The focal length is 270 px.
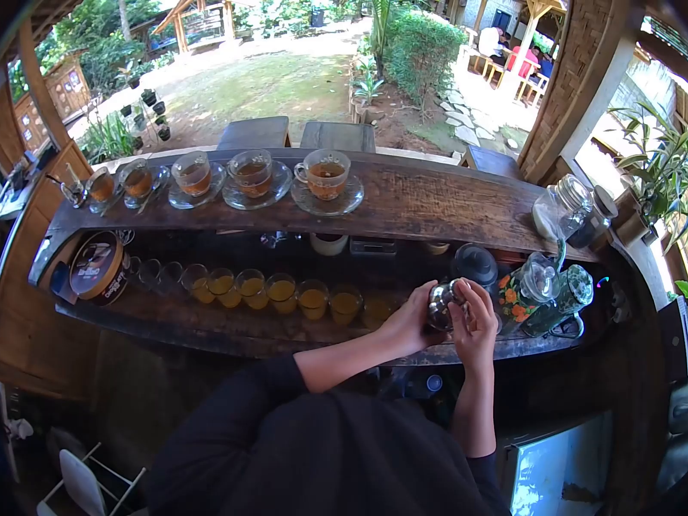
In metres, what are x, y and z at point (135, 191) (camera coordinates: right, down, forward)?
(-0.458, -0.150, 0.435)

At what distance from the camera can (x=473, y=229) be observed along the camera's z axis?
49.4 centimetres

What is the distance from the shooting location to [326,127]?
1.081m

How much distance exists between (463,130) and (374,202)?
2779 mm

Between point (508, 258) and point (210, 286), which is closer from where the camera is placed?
point (210, 286)

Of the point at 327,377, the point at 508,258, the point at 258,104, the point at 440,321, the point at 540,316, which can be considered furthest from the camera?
the point at 258,104

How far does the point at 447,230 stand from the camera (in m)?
0.486

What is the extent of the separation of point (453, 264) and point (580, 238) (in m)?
0.410

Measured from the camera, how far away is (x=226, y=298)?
1.685 ft

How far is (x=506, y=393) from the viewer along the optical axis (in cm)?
92.2

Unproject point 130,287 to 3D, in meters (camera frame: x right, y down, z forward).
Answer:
(-0.544, 0.070, 0.509)

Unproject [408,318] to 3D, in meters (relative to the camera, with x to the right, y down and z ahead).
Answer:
(0.097, 0.091, 0.384)

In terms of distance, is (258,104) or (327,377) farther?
(258,104)

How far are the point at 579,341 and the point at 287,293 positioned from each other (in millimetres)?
852

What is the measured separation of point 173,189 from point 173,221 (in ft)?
0.254

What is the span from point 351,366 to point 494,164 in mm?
1161

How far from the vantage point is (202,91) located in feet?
12.564

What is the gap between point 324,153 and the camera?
1.527 feet

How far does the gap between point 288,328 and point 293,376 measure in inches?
7.23

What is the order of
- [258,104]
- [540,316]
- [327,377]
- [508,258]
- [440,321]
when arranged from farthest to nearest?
[258,104] > [508,258] > [540,316] > [440,321] > [327,377]

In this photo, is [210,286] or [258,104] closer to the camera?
[210,286]

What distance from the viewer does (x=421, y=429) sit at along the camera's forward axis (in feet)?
0.768

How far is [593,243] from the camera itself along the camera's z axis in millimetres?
472
